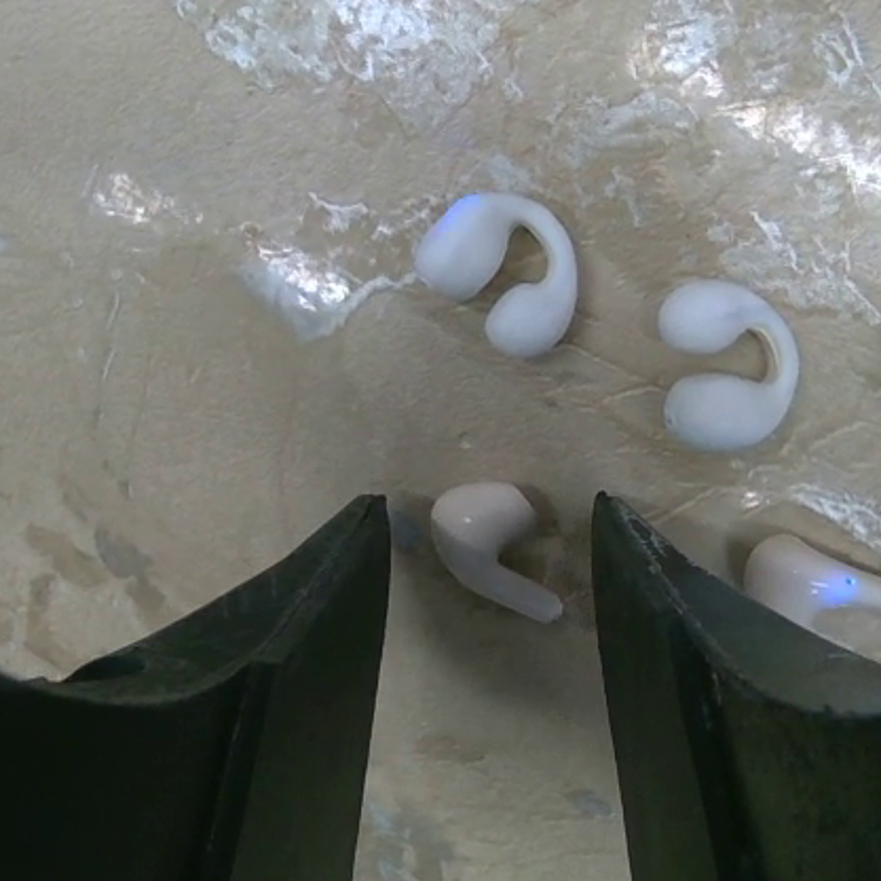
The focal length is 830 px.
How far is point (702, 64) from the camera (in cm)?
13.0
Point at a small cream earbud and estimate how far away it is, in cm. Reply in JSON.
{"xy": [713, 410], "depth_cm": 13.1}
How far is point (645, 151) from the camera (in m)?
0.135
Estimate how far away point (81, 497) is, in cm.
16.8
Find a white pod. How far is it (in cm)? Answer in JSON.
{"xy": [482, 518], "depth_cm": 14.8}
